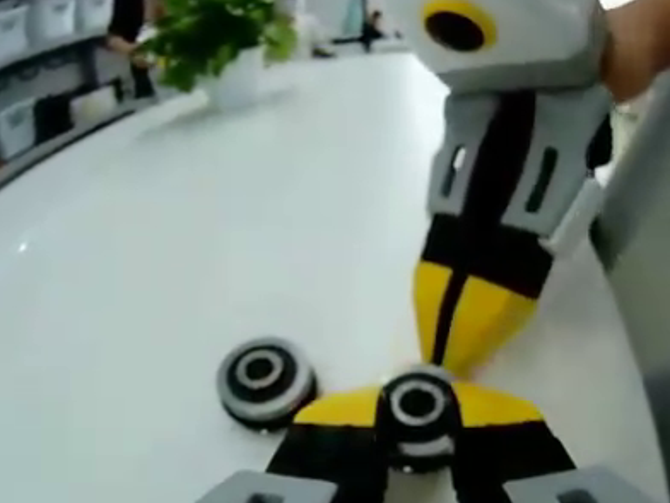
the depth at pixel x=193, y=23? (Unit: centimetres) Roughly 58.3 centimeters from the viewpoint.
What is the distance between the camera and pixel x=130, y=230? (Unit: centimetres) About 31.8 centimeters from the camera.
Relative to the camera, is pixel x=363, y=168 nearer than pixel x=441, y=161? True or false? False
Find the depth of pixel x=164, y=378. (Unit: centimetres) Maybe 17.0 centimeters.
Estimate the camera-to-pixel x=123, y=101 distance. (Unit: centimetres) Depth: 206.9 centimeters.
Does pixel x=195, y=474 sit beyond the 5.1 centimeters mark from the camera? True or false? True
